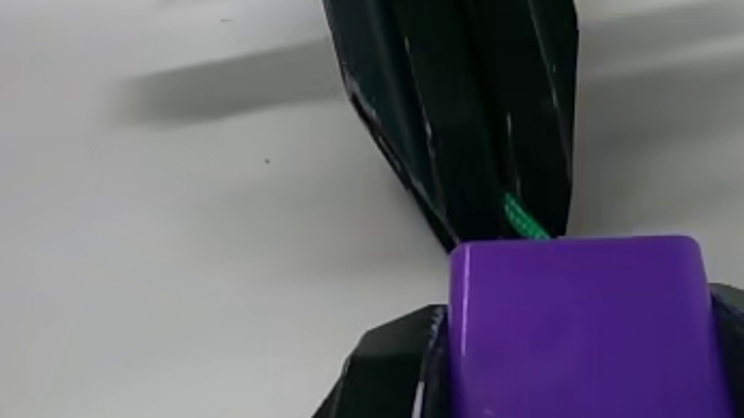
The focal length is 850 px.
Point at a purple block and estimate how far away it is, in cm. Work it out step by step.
Position in the image: (592, 408)
Edge pixels: (454, 408), (728, 398)
Apparent size = sqrt((728 - 454)^2 + (408 - 398)^2) = 274 px
Real size ≈ 2.7 cm
Distance = focal length * real size / apparent size = 850 * 2.7 / 274 = 8.4 cm
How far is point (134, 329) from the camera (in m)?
0.122
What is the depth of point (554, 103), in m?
0.107
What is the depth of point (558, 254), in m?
0.094
